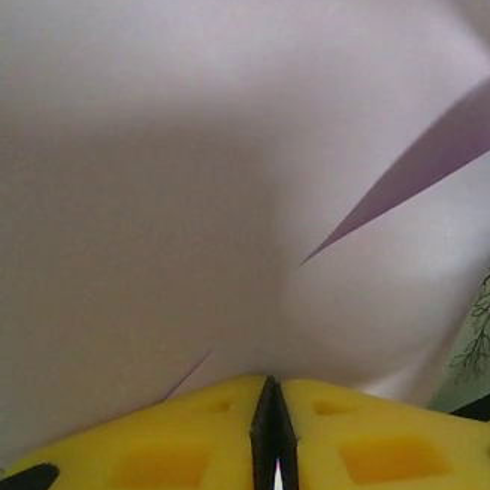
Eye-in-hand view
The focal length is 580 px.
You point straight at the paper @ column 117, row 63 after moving 2.0 cm left and 5.6 cm up.
